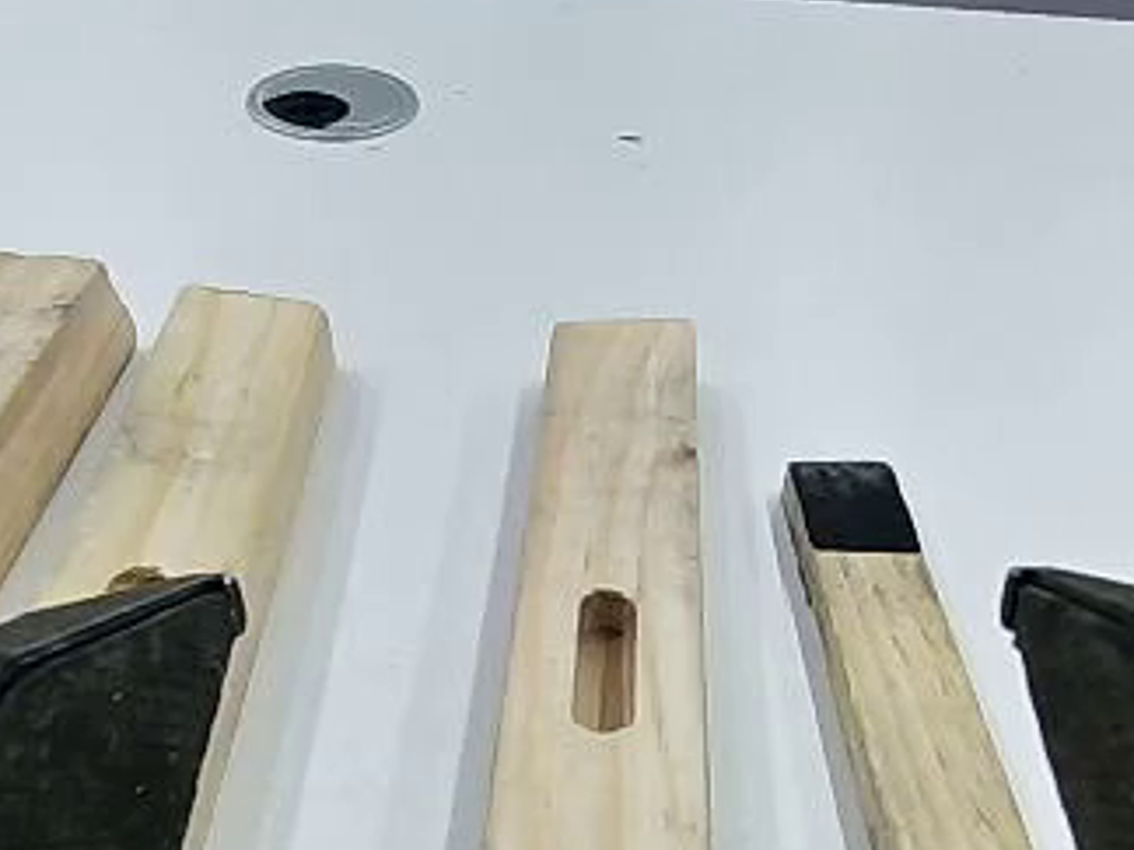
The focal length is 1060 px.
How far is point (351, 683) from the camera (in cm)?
20.7
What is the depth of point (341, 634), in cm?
21.5
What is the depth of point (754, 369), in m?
0.289
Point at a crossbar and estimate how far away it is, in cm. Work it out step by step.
Pixel: (922, 722)
Endpoints: (844, 810), (1000, 760)
Size in the image = sqrt((1000 - 844)^2 + (810 - 760)^2) = 164 px
Actual size ≈ 2.9 cm
Depth = focal length * actual size / size in the image = 1060 * 2.9 / 164 = 18.7 cm
